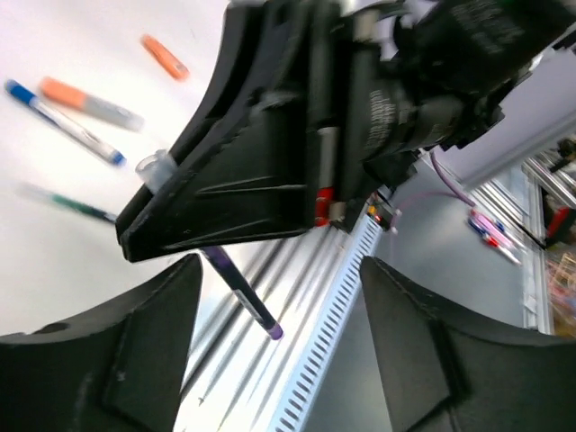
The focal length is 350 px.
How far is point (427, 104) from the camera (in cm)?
19.0
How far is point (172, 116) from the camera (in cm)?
50.1
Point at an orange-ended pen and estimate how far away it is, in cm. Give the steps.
Position in the image: (165, 58)
Opposite edges: (143, 36), (185, 78)
Apparent size = sqrt((185 - 143)^2 + (78 - 36)^2) = 59 px
Physical size ≈ 9.2 cm
Depth = focal length * physical size / apparent size = 350 * 9.2 / 59 = 54.6 cm
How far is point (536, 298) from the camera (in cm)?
78.2
